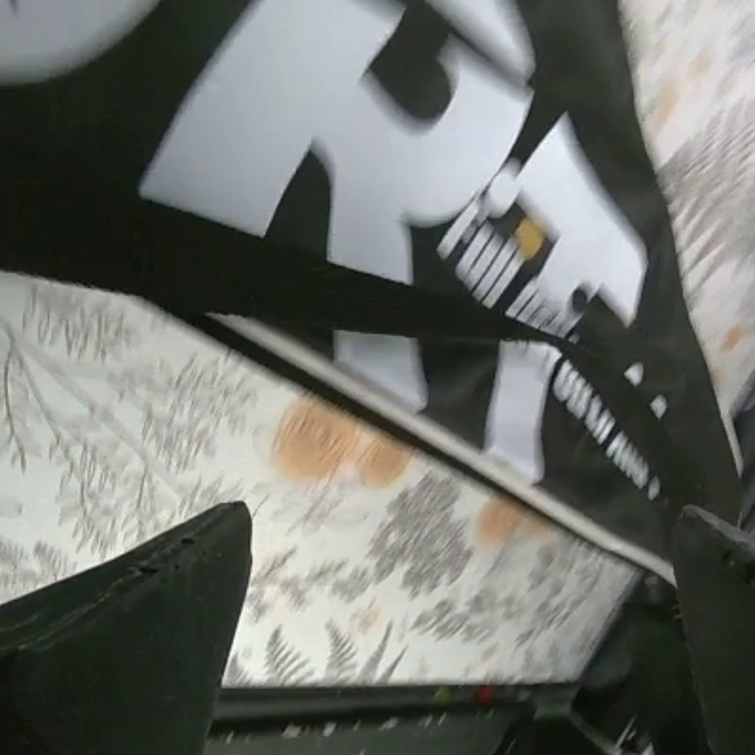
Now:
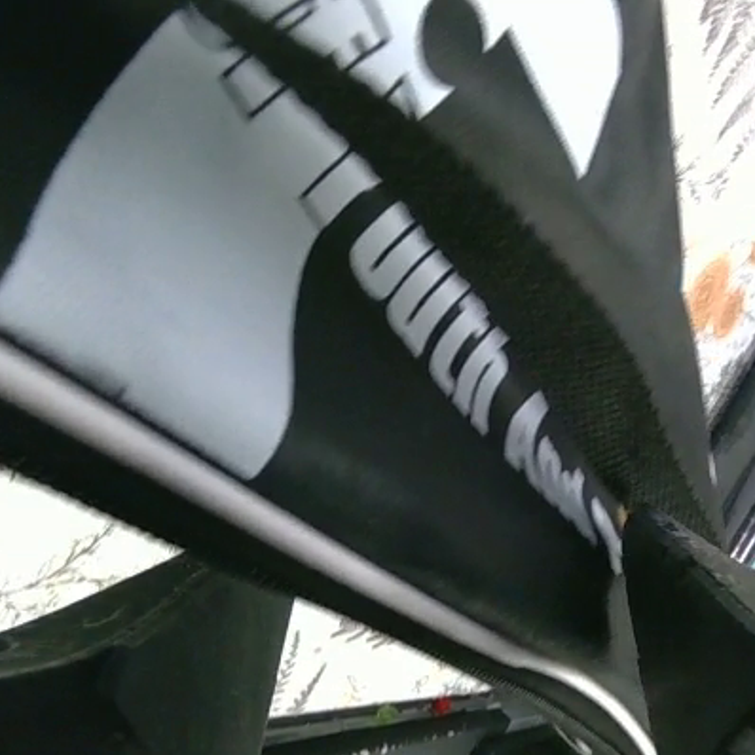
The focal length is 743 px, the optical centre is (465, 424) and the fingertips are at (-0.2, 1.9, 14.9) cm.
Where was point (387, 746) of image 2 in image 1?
[443, 718]
